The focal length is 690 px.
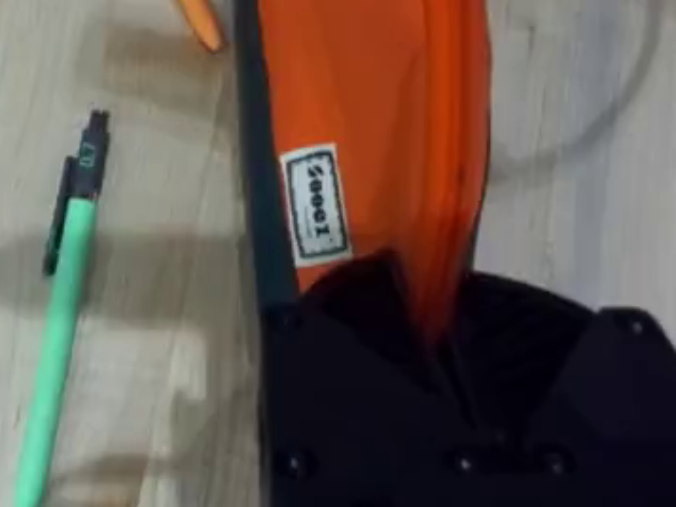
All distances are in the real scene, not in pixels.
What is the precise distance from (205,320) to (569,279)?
14.3 cm

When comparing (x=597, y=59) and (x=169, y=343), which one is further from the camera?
(x=597, y=59)

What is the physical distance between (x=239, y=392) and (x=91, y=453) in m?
0.056

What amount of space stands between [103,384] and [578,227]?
0.193 meters

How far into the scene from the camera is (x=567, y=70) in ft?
0.970

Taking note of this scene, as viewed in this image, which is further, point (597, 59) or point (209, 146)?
point (597, 59)

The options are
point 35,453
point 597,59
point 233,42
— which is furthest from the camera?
point 597,59

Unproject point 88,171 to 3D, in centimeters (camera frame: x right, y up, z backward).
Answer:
(-8.9, 2.9, -23.7)

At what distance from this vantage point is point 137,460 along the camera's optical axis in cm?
23.9

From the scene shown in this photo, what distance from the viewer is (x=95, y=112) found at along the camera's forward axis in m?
0.243

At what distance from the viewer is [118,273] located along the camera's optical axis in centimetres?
24.4

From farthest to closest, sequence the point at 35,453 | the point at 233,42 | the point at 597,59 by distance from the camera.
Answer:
the point at 597,59 > the point at 233,42 > the point at 35,453

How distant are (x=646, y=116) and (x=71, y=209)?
0.234 meters

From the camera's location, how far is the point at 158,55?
25.6 centimetres

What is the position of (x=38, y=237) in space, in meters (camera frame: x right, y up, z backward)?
(-0.108, 0.006, -0.239)

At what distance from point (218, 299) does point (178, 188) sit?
1.75 inches

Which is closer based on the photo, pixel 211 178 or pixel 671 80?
pixel 211 178

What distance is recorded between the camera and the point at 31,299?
0.236 metres

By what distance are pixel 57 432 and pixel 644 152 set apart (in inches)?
10.00

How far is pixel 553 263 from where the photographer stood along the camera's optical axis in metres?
0.284

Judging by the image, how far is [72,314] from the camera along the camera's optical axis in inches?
9.21

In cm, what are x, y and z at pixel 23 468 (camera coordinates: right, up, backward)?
(-10.6, -7.3, -22.4)

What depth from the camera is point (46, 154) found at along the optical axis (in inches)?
9.55
